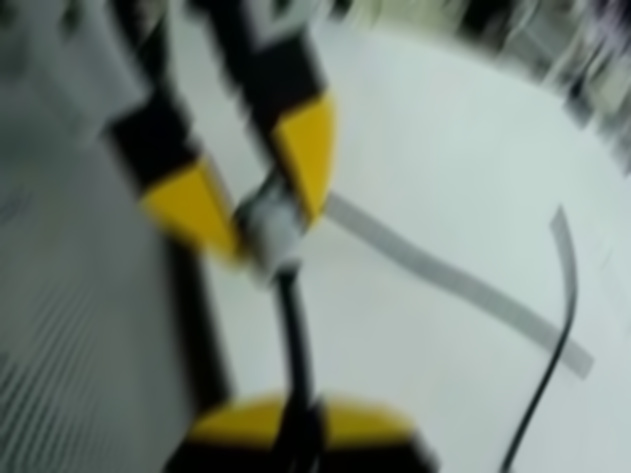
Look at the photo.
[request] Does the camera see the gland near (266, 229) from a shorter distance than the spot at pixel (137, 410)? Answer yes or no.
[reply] Yes
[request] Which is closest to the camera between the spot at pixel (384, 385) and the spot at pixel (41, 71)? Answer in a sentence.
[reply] The spot at pixel (41, 71) is closer to the camera.
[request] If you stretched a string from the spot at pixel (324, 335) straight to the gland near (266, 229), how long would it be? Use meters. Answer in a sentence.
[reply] I get 0.170 m.
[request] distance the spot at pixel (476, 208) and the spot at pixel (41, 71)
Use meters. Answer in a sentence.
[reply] That's roughly 0.433 m.
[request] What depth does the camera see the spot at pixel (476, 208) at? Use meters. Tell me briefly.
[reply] Close to 0.427 m.
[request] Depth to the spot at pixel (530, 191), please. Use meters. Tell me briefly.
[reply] Around 0.507 m.
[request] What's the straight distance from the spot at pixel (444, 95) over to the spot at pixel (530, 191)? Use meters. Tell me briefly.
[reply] About 0.193 m.
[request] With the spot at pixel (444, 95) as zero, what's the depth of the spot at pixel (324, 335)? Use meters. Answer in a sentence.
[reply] My estimate is -0.278 m.
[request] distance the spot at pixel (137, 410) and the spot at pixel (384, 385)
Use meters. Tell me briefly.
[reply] Roughly 0.170 m in a straight line.
